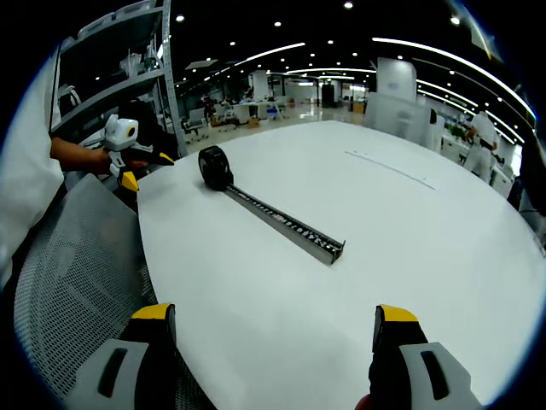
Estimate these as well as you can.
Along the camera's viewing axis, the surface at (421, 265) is seventeen centimetres out.
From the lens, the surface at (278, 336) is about thirteen centimetres away.
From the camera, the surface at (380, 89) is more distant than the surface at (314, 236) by two hundred fifty-one centimetres.
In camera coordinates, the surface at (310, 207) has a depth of twenty-nine centimetres.
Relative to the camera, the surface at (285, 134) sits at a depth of seventy-one centimetres.
